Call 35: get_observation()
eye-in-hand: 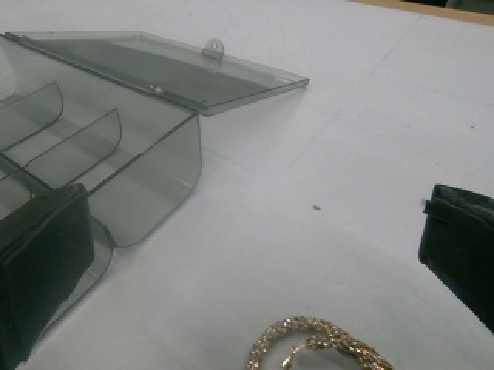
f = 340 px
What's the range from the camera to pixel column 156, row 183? around 14.3 centimetres
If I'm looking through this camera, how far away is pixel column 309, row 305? around 13.3 centimetres
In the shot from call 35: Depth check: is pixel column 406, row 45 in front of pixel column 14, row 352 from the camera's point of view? nope
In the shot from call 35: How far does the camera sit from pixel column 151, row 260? around 14.5 centimetres
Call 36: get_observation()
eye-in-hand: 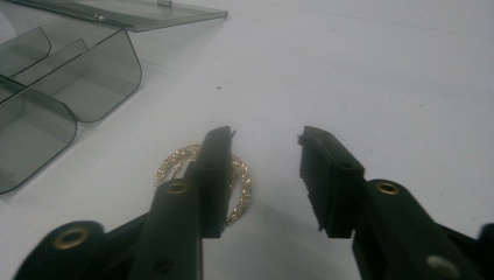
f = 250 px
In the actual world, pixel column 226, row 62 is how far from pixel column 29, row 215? around 16.4 centimetres
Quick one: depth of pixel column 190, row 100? around 18.4 centimetres
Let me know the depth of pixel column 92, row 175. around 14.5 centimetres
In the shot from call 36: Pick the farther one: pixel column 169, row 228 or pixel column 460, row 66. pixel column 460, row 66
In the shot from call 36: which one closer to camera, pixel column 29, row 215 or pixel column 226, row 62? pixel column 29, row 215
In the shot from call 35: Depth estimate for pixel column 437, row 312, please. around 13.3 centimetres
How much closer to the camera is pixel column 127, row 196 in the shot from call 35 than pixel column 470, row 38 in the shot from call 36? 8.7 centimetres
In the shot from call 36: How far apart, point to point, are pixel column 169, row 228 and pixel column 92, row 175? around 11.4 centimetres
